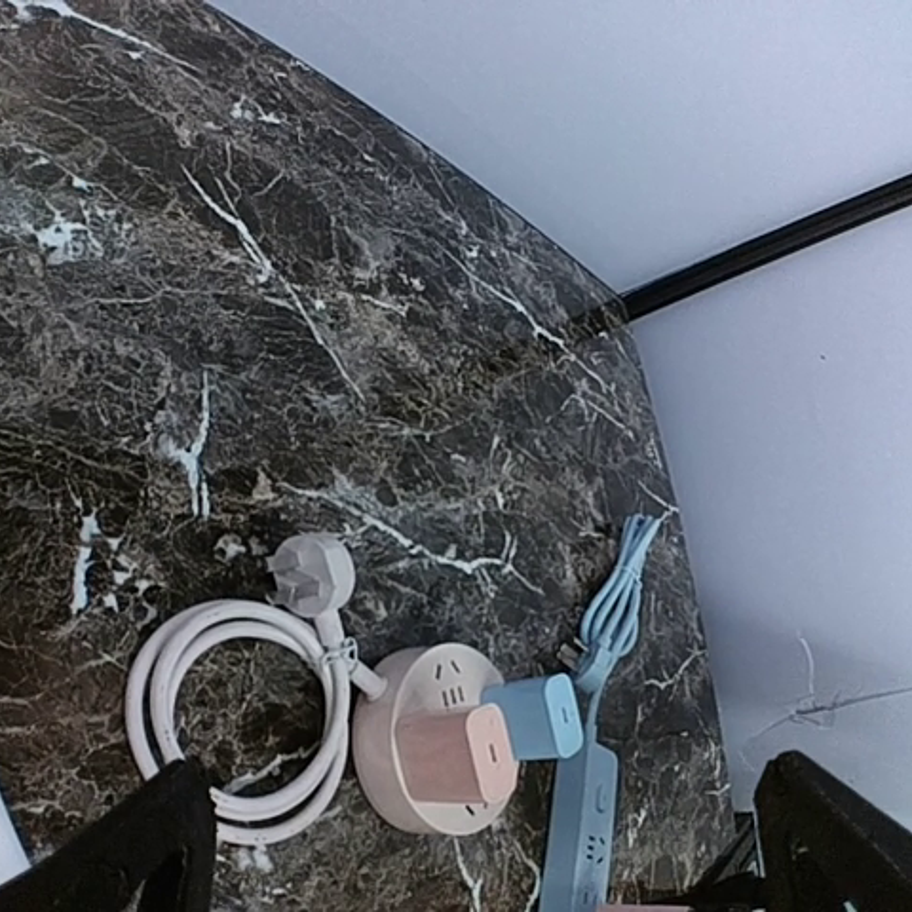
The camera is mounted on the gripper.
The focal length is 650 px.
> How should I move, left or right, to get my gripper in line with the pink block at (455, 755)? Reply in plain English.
Relative to the end effector, the pink block at (455, 755) falls on the left.
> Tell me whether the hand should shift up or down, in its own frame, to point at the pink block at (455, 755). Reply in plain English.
In the end effector's frame, pointing straight at the pink block at (455, 755) requires the gripper to move down.
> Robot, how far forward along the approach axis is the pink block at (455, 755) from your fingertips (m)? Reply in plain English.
The forward offset of the pink block at (455, 755) from the gripper's fingertips along the gripper's axis is 0.119m.
